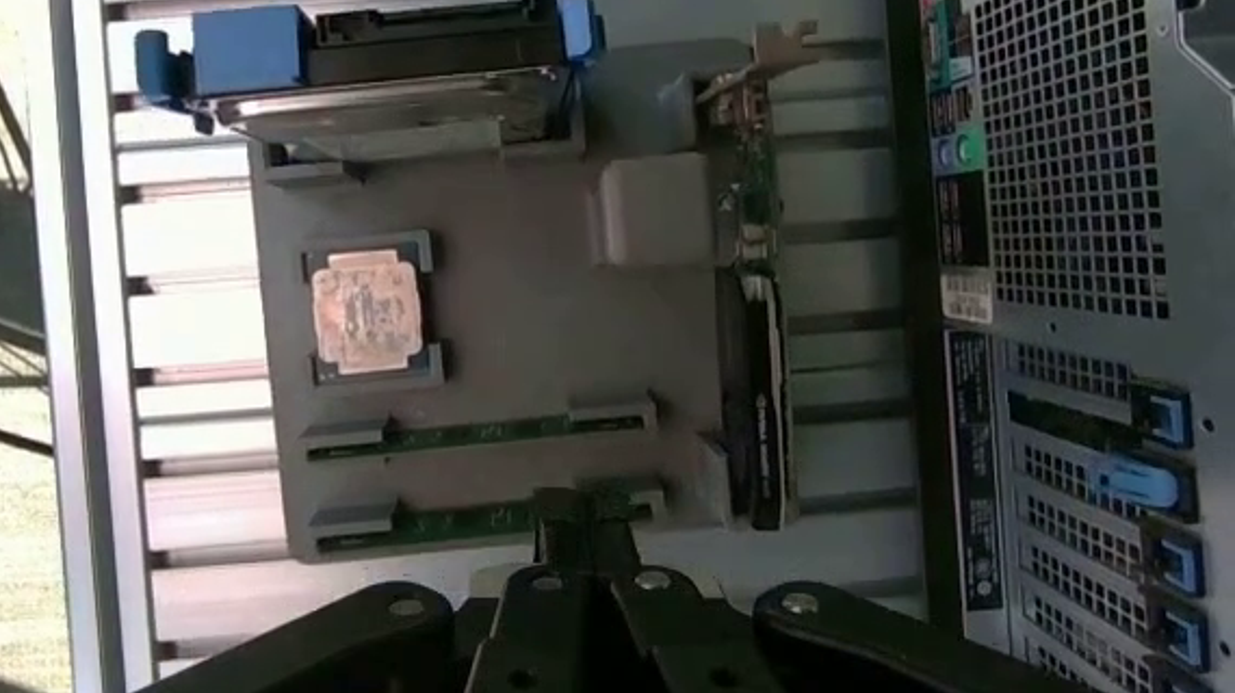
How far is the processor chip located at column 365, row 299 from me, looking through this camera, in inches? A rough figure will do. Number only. 14
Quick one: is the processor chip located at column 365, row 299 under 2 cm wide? no
